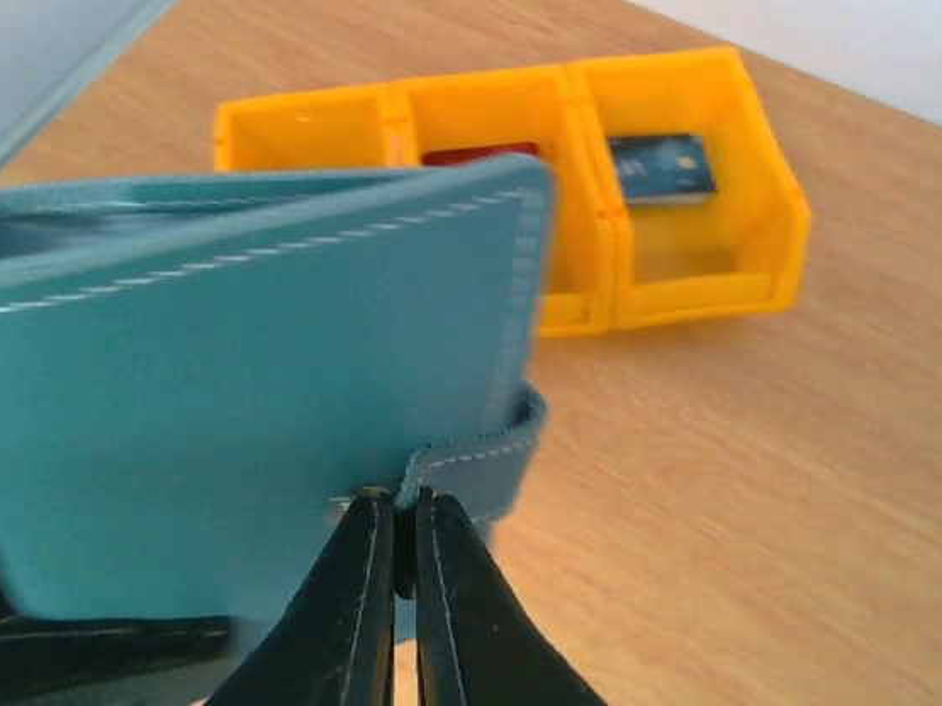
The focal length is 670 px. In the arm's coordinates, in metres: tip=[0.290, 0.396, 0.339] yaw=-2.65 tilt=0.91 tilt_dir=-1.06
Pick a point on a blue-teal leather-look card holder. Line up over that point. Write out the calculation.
Blue-teal leather-look card holder: pixel (168, 365)
Where the gripper would land: (403, 530)
Gap right in the picture ~ -0.024 m
Gap up in the picture ~ 0.012 m
Picture right, in the arm's axes = (cos(yaw), sin(yaw)) = (cos(-2.65), sin(-2.65)) = (-0.882, -0.472)
Picture up, in the arm's axes = (-sin(yaw), cos(yaw)) = (0.472, -0.882)
Move = gap right * picture right + gap up * picture up = -0.024 * (-0.882, -0.472) + 0.012 * (0.472, -0.882) = (0.027, 0.001) m
New position = tip + move = (0.290, 0.396) + (0.027, 0.001) = (0.317, 0.397) m
Distance to move = sqrt(0.027**2 + 0.001**2) = 0.027 m
Lined up to begin with (within 0.02 m)? 0.027 >= 0.02, so no
